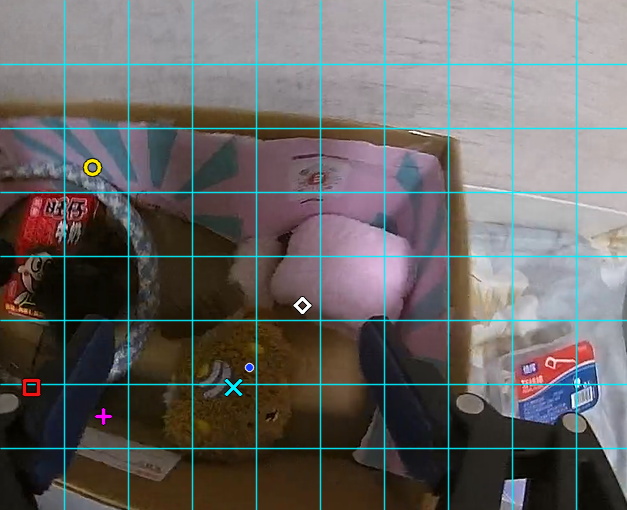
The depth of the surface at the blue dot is 165 mm.
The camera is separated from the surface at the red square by 68 mm.
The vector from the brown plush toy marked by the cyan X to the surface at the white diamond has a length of 56 mm.
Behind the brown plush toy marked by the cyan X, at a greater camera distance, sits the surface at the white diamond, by 39 mm.
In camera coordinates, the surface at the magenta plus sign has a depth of 192 mm.
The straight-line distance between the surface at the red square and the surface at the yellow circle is 168 mm.
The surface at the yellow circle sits 200 mm from the camera.
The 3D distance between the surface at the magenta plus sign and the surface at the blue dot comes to 103 mm.
